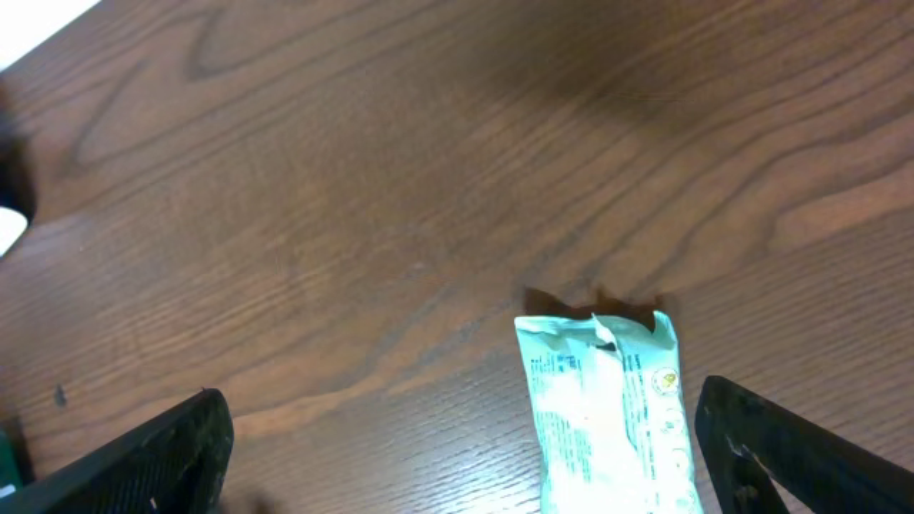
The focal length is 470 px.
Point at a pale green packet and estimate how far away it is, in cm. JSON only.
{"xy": [601, 366], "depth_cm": 21.8}
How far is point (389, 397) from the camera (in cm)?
27.5
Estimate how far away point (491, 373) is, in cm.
25.9
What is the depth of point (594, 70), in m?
0.249
